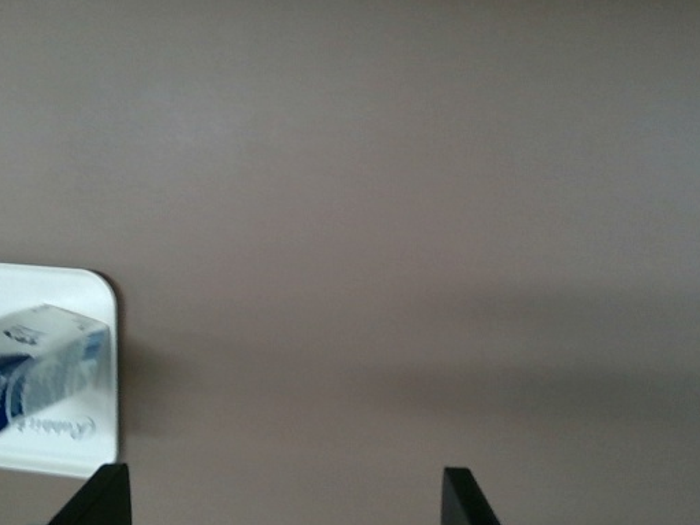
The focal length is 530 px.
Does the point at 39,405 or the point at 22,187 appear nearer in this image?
the point at 39,405

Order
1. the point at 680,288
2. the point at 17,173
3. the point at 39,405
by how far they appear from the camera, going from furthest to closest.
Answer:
the point at 17,173, the point at 680,288, the point at 39,405

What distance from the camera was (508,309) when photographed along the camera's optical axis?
488 mm

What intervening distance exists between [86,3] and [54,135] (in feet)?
0.408

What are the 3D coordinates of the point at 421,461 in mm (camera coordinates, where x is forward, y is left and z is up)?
(512, -69, -194)

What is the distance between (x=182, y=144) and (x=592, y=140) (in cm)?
36.4

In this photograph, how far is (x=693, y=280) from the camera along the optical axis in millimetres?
473

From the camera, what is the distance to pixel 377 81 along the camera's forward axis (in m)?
0.474

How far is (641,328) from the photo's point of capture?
481 millimetres

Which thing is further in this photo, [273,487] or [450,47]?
[273,487]

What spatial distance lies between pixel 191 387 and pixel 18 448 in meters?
0.207

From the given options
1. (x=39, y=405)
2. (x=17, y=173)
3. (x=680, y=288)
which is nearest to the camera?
(x=39, y=405)

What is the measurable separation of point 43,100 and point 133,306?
0.214 m

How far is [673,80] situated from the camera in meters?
0.455

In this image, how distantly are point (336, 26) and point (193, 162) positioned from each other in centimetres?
17.6

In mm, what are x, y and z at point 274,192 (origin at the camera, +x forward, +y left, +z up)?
(492, 70, 64)

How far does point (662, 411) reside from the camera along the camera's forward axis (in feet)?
1.603

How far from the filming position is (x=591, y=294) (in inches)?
18.94

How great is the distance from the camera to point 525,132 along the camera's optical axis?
1.539 ft

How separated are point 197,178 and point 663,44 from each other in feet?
1.363

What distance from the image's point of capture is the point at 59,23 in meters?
0.488

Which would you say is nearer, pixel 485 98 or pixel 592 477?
pixel 485 98

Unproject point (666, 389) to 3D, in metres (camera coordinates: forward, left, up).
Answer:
(0.486, -0.287, -0.116)
